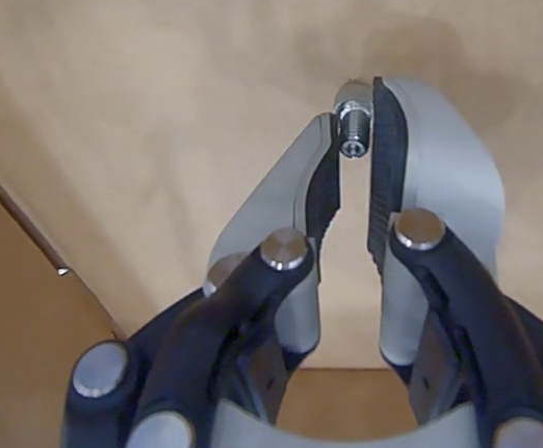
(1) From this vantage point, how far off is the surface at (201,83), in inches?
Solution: 5.5 inches.
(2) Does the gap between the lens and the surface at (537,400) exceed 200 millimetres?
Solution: Nope.
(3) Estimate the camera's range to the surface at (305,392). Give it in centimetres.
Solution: 23.0 centimetres.
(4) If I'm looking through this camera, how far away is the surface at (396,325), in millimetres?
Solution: 93 millimetres.
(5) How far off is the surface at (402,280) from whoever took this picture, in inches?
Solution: 3.5 inches.
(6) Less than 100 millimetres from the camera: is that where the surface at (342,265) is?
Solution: Nope.
